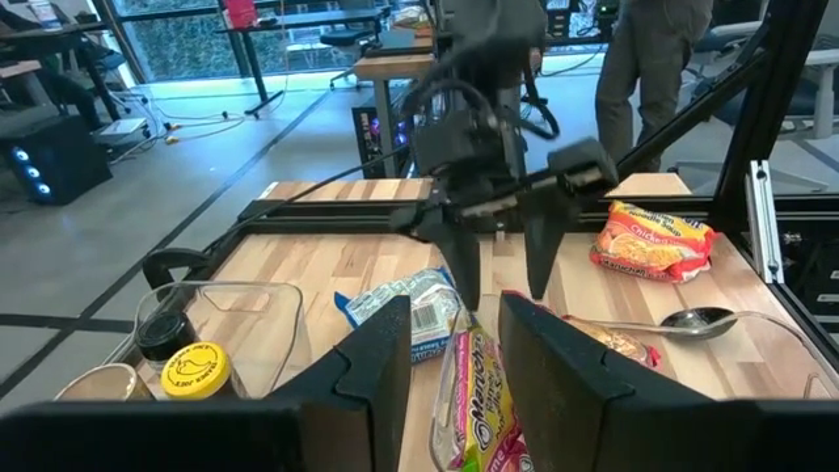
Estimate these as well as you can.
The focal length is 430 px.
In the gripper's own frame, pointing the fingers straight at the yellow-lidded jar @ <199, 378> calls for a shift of 17.7 cm to the left and 15.0 cm down.
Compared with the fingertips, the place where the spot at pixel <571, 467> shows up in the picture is lower.
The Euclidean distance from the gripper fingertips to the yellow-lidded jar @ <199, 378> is 28.4 cm.
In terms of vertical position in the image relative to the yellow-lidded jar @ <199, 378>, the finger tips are further up.
